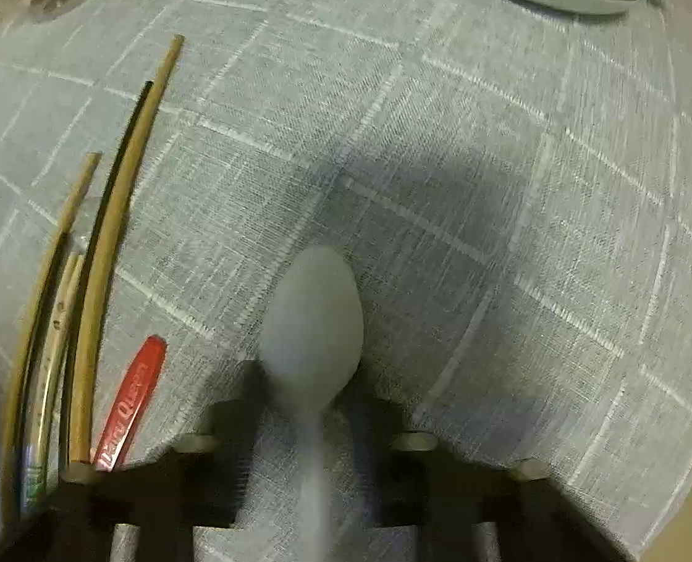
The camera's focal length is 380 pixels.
Q1. Find the depth of the chopsticks located at (100, 285).
A1. 12.4 cm

Q2. Give me the range from the camera to the white spoon located at (311, 328).
A2. 11.6 cm

Q3. Say the depth of the point at (2, 394).
A3. 12.1 cm

Q4. Length of the straight line joining the white spoon located at (311, 328) and the chopsticks located at (100, 285)?
A4. 8.4 cm

Q5. Now determine: the point at (182, 151) or the point at (343, 335), which is farther from the camera?
A5. the point at (182, 151)

Q6. From where this photo was taken, how far away is the point at (31, 14)?
A6. 17.7 cm

